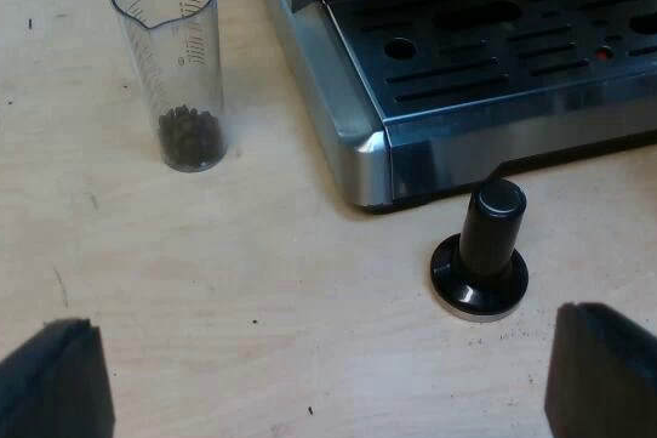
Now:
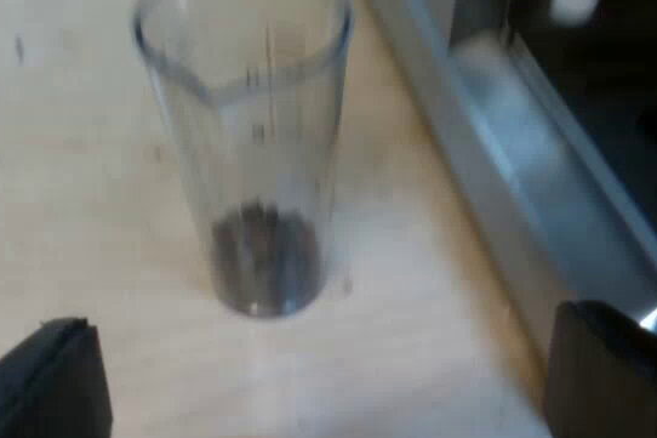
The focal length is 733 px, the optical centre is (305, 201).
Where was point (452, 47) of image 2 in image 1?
[295, 14]
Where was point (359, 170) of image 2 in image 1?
[249, 91]
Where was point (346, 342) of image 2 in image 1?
[237, 181]
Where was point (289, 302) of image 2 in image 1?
[204, 162]
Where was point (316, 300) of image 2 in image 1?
[221, 160]
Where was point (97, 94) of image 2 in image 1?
[84, 52]
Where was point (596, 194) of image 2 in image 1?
[356, 88]
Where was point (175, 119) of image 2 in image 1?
[132, 52]
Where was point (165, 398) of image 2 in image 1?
[137, 212]
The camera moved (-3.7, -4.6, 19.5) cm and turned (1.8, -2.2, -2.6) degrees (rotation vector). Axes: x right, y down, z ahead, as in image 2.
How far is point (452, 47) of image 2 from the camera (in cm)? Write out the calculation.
In image 1: (295, 14)
Lens distortion: small
Corrected for the turn = (295, 14) rotated by (-1.8, 2.2, 2.6) degrees = (331, 39)
Parallax in x = 331 − 452 = -121 px
Pixels from centre = 331 − 305 = 26 px
Depth = (focal length × move right − pixels from centre × move ahead) / parallax = (733 × (-3.7) − 26 × 19.5) / (-121) = (-2712.1 − 507) / (-121) = -3219.1 / (-121) = 26.6 cm
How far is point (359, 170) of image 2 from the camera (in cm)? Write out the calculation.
In image 1: (249, 91)
Lens distortion: small
Corrected for the turn = (249, 91) rotated by (-1.8, 2.2, 2.6) degrees = (282, 113)
Parallax in x = 282 − 359 = -77 px
Pixels from centre = 282 − 305 = -23 px
Depth = (focal length × move right − pixels from centre × move ahead) / parallax = (733 × (-3.7) − (-23) × 19.5) / (-77) = (-2712.1 − (-448.5)) / (-77) = -2263.6 / (-77) = 29.4 cm
